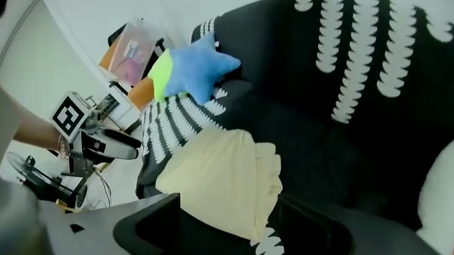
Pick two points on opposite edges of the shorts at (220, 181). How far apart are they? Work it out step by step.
Actual size: about 20.7 cm
Endpoints: (202, 222), (245, 131)
Size in pixels = sqrt((245 - 202)^2 + (222 - 131)^2) = 101 px
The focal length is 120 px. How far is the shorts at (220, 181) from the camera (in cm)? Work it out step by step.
Distance = focal length * actual size / size in pixels = 120 * 20.7 / 101 = 24.6 cm
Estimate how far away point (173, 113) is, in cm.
52.5
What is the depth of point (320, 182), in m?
0.188
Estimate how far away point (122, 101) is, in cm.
122.1
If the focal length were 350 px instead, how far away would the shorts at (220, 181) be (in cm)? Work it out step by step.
Distance = focal length * actual size / size in pixels = 350 * 20.7 / 101 = 71.7 cm
